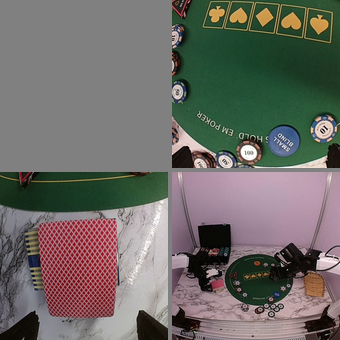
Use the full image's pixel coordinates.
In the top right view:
<question>how far should the hand go to the side and up or down to be in front of the triangular marker located at (182, 2)
Report lengths in mm. Roughly is fine. Format: JSON Count right and up as positive.</question>
<answer>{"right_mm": -157, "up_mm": 98}</answer>
<question>If the end effector travels 100 mm straight along where it's pointed, does it stop short of the triangular marker located at (182, 2)? Format: JSON</question>
<answer>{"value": true}</answer>
<question>If I'm looking through this camera, how far away is the blue small-blind button located at (283, 140) in mm? Roughly is fine. Format: JSON</question>
<answer>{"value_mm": 226}</answer>
<question>Operator question: is the blue small-blind button located at (283, 140) on the right of the gripper? Format: JSON</question>
<answer>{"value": true}</answer>
